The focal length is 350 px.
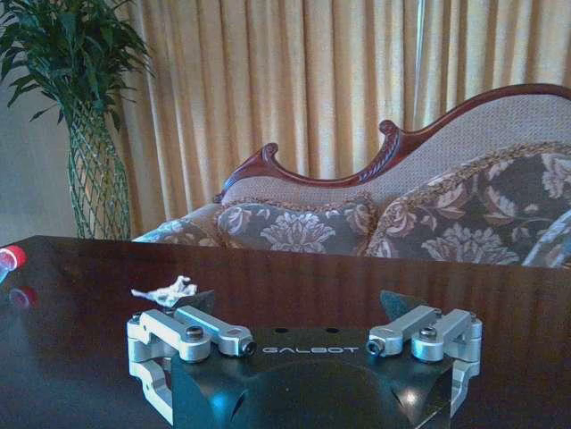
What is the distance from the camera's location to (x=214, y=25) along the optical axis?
2.170 metres

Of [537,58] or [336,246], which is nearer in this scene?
[336,246]

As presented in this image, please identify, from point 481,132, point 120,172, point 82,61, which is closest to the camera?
point 481,132

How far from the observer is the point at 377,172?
1.607 metres

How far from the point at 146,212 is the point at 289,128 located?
1321 mm

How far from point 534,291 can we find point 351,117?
184.1 cm

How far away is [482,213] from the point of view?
1.230 m

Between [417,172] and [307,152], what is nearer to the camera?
[417,172]

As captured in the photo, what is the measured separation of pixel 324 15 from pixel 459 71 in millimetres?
804

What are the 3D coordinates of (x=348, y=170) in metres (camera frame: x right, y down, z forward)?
(0.424, -0.294, 2.199)

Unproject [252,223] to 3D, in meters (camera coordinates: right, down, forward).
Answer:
(-0.127, 0.030, 1.534)

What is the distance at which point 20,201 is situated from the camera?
92.60 inches

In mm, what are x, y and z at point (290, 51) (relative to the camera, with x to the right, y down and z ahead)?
(56, -991, 2082)

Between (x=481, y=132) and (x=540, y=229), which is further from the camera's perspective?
(x=481, y=132)

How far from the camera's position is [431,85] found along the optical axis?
188.2 cm

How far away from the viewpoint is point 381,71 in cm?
195.4

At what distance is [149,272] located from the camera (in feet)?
1.658

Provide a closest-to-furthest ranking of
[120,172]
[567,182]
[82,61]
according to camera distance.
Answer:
1. [567,182]
2. [82,61]
3. [120,172]

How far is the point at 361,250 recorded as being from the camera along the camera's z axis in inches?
56.13

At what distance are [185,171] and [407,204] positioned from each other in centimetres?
165.1

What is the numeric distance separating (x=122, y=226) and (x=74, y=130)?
1.960 feet

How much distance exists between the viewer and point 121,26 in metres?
1.796

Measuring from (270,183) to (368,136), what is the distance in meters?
0.744
